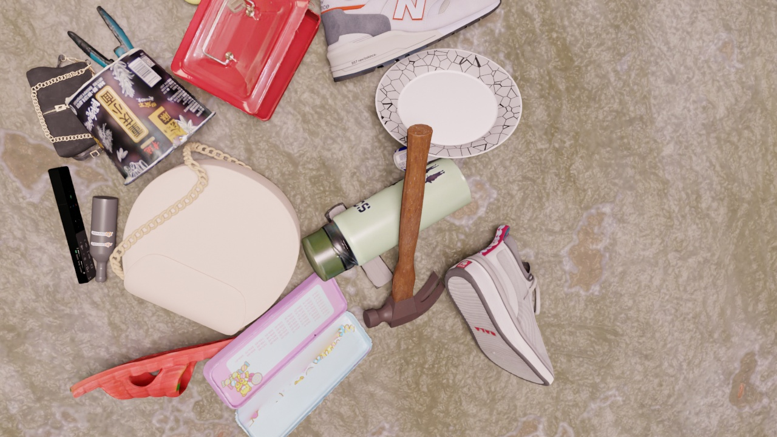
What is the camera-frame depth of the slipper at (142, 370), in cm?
73.7
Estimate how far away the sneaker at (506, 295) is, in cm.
82.0
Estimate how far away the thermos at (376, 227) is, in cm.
75.3
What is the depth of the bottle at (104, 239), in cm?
72.6
